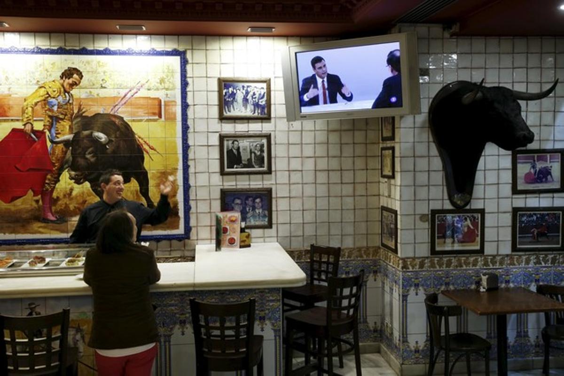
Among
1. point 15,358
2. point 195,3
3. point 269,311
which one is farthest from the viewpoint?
point 195,3

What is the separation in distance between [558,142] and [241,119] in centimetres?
307

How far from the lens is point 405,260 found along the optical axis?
5.50m

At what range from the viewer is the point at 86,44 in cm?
561

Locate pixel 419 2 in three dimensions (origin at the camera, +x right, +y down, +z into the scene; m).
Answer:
(1.07, -1.45, 4.62)

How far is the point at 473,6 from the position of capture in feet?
15.7

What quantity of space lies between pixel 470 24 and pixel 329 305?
2.77 m

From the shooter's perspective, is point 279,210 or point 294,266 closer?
point 294,266

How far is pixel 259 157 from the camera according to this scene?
593cm

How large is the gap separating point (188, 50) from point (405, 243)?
9.13 ft

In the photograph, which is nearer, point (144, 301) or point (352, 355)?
point (144, 301)

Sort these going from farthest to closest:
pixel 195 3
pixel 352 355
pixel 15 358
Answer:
pixel 352 355 > pixel 195 3 > pixel 15 358

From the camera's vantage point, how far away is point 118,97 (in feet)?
18.6

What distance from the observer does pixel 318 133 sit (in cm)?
602

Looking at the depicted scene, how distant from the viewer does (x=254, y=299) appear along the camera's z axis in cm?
377

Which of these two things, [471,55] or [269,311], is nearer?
[269,311]

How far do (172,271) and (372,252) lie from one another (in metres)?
2.42

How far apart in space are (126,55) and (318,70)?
6.13 feet

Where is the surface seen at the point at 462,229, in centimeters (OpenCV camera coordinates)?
(170, 39, 557)

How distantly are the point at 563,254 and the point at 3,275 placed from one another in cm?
495

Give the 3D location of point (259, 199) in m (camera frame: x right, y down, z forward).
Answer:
(-0.23, 0.12, 5.96)

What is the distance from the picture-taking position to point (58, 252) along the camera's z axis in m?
4.71

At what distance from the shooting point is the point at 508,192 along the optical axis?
5.64 m
